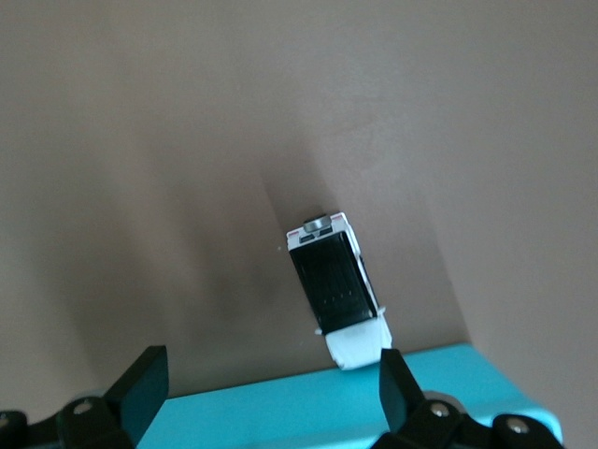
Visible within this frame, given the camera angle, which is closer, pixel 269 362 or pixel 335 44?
pixel 335 44

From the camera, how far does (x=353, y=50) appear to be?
277mm

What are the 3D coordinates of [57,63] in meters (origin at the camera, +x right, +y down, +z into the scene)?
(-0.198, -0.132, 0.290)

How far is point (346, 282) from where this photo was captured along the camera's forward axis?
25.6 centimetres

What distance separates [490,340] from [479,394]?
0.091 m

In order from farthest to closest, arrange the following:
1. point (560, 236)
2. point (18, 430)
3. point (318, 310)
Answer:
point (560, 236) → point (318, 310) → point (18, 430)

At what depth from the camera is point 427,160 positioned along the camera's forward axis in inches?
11.36

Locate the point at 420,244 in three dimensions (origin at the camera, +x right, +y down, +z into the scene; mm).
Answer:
(99, 15, 300)

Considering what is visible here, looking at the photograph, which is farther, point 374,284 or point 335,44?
point 374,284

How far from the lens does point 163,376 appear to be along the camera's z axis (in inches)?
5.81

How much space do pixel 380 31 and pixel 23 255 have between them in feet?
1.174

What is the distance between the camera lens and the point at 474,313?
308 millimetres

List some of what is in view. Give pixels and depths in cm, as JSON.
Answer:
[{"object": "jeep", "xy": [336, 291], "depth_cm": 25.8}]

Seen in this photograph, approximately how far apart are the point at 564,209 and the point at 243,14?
298mm

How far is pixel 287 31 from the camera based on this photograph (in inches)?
10.92

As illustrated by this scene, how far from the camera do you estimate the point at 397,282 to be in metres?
0.307

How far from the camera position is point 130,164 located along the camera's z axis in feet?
0.988

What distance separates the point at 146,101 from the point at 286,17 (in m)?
0.130
